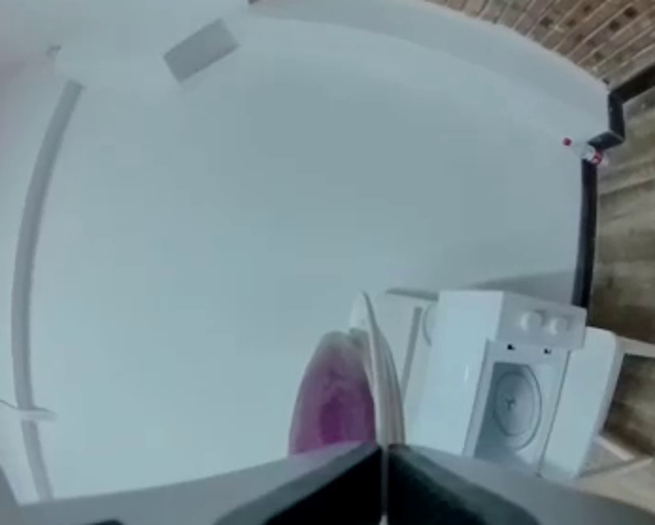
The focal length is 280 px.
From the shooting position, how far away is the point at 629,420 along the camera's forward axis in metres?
0.49

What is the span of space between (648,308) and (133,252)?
5.335 feet

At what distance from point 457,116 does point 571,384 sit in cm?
88.8

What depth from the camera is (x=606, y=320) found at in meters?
0.69

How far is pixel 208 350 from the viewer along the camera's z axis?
809mm

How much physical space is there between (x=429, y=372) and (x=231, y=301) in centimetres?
59.6

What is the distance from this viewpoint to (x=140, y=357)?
0.81 metres

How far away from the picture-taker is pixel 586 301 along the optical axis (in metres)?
0.79

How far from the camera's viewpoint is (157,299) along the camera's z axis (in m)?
0.83

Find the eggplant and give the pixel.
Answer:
(333, 405)

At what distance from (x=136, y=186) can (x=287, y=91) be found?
0.56 metres

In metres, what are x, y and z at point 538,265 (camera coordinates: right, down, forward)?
(0.716, -0.006, 0.808)

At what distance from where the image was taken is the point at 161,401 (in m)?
0.80

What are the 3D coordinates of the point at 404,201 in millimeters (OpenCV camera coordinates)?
(229, -190, 836)

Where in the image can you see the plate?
[372,352]

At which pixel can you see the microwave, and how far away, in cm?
(510,382), 59.7 cm

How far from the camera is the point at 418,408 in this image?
74.9 centimetres

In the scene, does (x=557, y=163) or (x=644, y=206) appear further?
(x=557, y=163)
